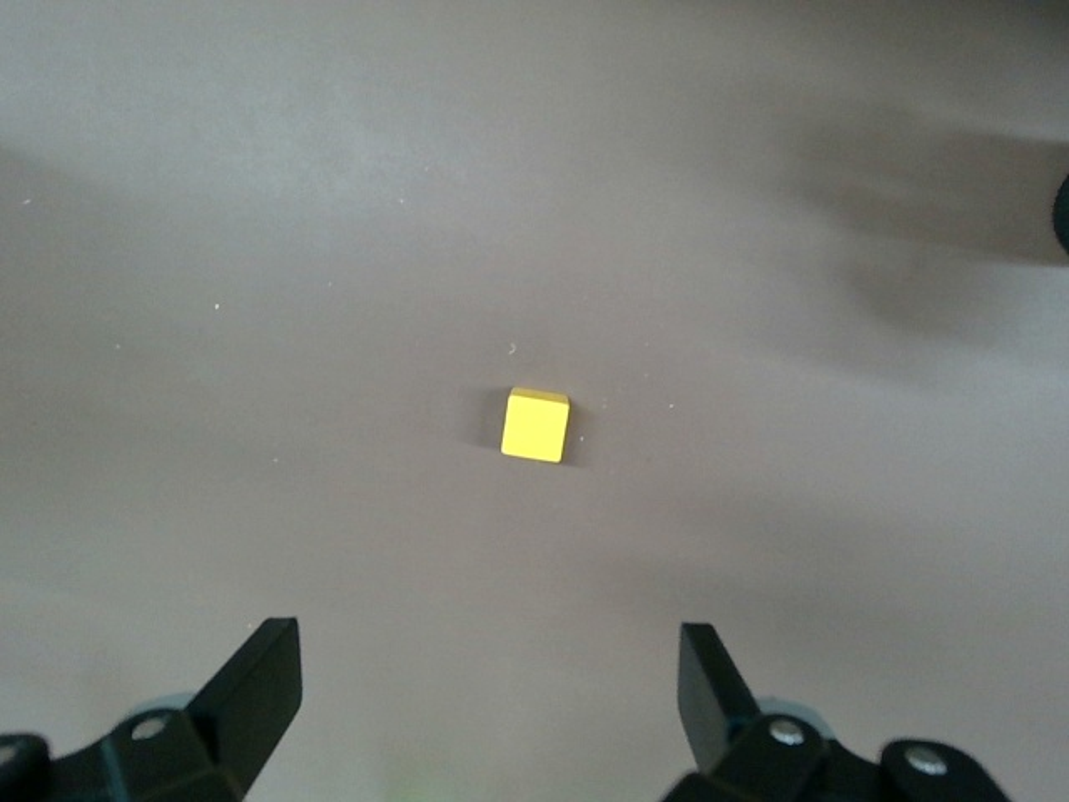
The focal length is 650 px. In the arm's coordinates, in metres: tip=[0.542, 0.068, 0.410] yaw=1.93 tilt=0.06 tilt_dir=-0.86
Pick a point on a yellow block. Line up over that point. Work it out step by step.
Yellow block: at (537, 416)
Going straight down, the gripper lands at: (548, 412)
Offset right in the picture: about -0.010 m
Offset up in the picture: about -0.004 m
Picture right, in the arm's axes = (cos(yaw), sin(yaw)) = (cos(1.93), sin(1.93)) = (-0.352, 0.936)
Picture up, in the arm's axes = (-sin(yaw), cos(yaw)) = (-0.936, -0.352)
Move = offset right * picture right + offset up * picture up = -0.010 * (-0.352, 0.936) + (-0.004) * (-0.936, -0.352) = (0.007, -0.008) m
New position = tip + move = (0.542, 0.068) + (0.007, -0.008) = (0.549, 0.060) m
Distance to move = sqrt(0.007^2 + (-0.008)^2) = 0.011 m
Lined up before the move (within 0.02 m)? 0.011 < 0.02, so yes
